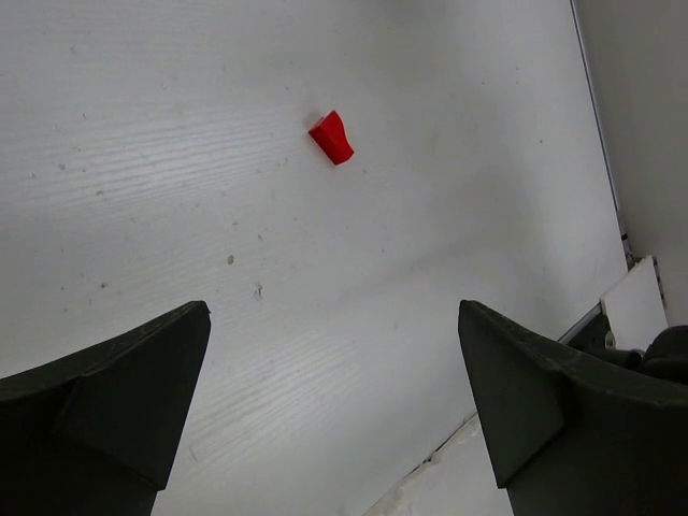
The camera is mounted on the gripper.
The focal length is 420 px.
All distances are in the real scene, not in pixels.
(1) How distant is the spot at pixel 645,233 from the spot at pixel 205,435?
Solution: around 698 mm
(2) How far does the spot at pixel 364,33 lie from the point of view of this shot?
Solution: around 336 mm
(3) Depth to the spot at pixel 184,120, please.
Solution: around 247 mm
